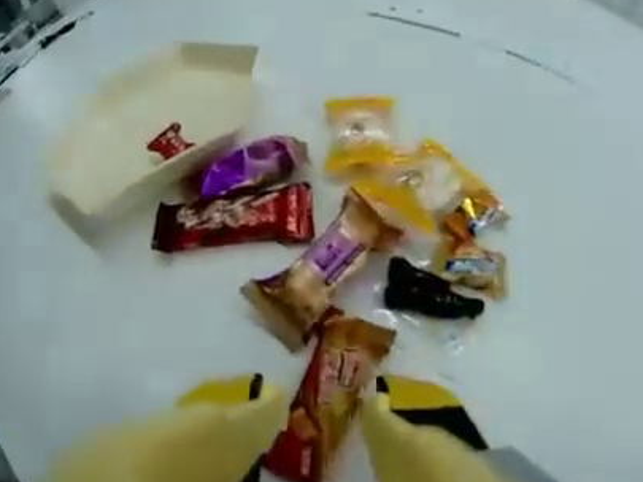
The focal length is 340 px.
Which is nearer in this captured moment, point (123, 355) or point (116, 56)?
point (123, 355)

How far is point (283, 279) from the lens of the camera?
15.4 centimetres

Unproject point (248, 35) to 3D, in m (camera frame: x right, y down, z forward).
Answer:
(-0.088, -0.246, 0.340)

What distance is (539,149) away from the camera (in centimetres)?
20.4

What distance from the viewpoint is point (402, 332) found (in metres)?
0.152

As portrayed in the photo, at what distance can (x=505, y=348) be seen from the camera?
14.0cm

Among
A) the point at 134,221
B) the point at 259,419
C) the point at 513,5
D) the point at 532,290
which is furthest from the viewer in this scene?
the point at 513,5

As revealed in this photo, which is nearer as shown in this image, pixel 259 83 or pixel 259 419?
pixel 259 419

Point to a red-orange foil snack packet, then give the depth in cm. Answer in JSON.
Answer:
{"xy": [327, 403], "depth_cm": 12.6}

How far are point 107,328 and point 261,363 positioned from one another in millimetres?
100

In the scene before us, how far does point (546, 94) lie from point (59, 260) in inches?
17.37

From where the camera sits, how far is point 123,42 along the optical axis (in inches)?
16.64

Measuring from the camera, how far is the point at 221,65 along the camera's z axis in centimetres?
27.3

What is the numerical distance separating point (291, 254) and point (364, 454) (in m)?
0.109

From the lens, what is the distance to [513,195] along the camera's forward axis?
18.5 centimetres

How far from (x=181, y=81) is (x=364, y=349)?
297 mm

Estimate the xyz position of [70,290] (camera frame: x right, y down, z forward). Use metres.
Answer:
(-0.172, 0.036, 0.181)

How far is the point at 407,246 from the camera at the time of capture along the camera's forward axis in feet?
0.568
